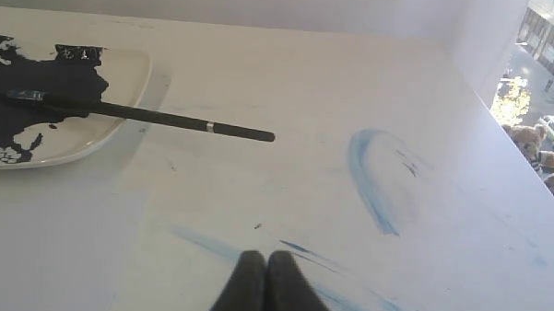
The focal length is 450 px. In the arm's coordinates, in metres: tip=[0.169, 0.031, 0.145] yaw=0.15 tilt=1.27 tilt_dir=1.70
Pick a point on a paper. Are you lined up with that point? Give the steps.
Paper: at (39, 278)
Spot straight below the gripper: below the picture
Gap right in the picture ≈ -0.129 m
Gap up in the picture ≈ 0.117 m
Picture right, in the arm's axes = (cos(yaw), sin(yaw)) = (cos(0.15), sin(0.15)) = (0.989, 0.149)
Picture up, in the arm's axes = (-sin(yaw), cos(yaw)) = (-0.149, 0.989)
Move = gap right × picture right + gap up × picture up = -0.129 × (0.989, 0.149) + 0.117 × (-0.149, 0.989) = (-0.145, 0.096) m
New position = tip + move = (0.169, 0.031) + (-0.145, 0.096) = (0.024, 0.127) m
Length of the move = √((-0.145)² + 0.096²) = 0.174 m
Lined up (within 0.02 m)? 0.174 ≥ 0.02, so no
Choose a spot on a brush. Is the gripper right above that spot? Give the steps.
Brush: at (162, 119)
Spot straight below the gripper: below the picture
Gap right in the picture ≈ -0.073 m
Gap up in the picture ≈ 0.271 m
Picture right, in the arm's axes = (cos(yaw), sin(yaw)) = (cos(0.15), sin(0.15)) = (0.989, 0.149)
Picture up, in the arm's axes = (-sin(yaw), cos(yaw)) = (-0.149, 0.989)
Move = gap right × picture right + gap up × picture up = -0.073 × (0.989, 0.149) + 0.271 × (-0.149, 0.989) = (-0.113, 0.257) m
New position = tip + move = (0.169, 0.031) + (-0.113, 0.257) = (0.056, 0.288) m
Length of the move = √((-0.113)² + 0.257²) = 0.281 m
Lined up (within 0.02 m)? 0.281 ≥ 0.02, so no
